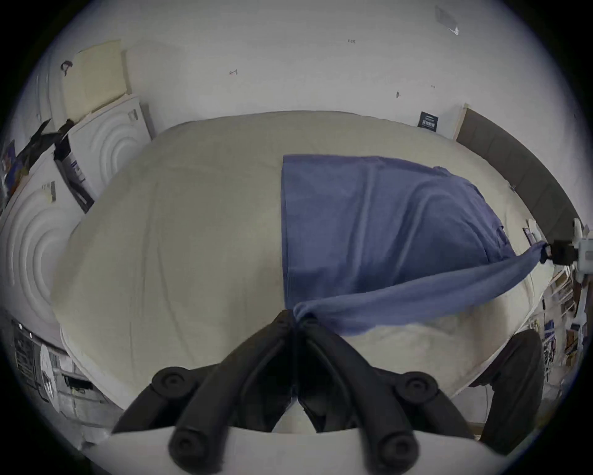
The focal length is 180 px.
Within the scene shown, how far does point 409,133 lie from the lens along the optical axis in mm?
662

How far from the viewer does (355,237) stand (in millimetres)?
247

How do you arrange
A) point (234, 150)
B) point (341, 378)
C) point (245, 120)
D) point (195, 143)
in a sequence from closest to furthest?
point (341, 378), point (234, 150), point (195, 143), point (245, 120)

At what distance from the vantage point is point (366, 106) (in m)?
0.815

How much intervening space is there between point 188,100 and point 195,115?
120 millimetres

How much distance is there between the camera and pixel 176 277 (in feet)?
0.683

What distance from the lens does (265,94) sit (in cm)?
76.0

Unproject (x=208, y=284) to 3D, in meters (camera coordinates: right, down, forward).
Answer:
(-0.115, 0.061, 0.205)

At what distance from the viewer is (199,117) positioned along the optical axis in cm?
81.0

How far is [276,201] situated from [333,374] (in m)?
0.273

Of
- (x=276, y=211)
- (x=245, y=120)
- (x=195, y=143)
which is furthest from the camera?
(x=245, y=120)

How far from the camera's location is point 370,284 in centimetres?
20.9

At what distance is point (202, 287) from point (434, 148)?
3.184 feet

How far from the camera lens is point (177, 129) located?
2.243 ft

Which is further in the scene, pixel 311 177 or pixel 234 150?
pixel 234 150

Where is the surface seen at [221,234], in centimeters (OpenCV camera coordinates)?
(-11.6, -0.6, 25.4)

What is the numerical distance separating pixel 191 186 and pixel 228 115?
812mm

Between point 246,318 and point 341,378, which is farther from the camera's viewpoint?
point 246,318

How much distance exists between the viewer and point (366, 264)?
0.225 metres

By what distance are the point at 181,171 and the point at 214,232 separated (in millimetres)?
274

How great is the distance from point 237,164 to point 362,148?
35.4cm

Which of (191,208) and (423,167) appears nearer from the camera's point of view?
(191,208)

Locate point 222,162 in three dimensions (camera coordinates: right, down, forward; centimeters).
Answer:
(-18.8, -19.1, 39.0)
